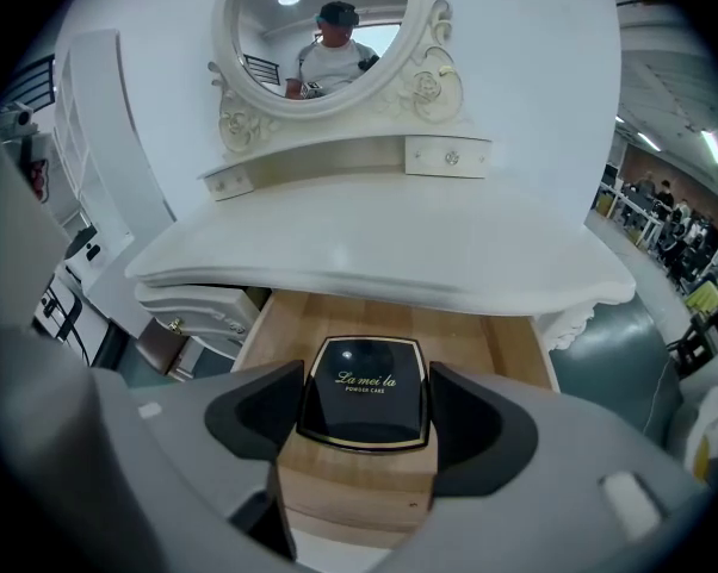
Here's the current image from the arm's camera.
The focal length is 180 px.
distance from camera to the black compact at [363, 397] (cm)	8
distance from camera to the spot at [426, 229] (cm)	18
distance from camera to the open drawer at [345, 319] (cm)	28
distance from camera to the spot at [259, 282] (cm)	17
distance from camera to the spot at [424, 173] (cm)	31
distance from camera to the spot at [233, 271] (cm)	18
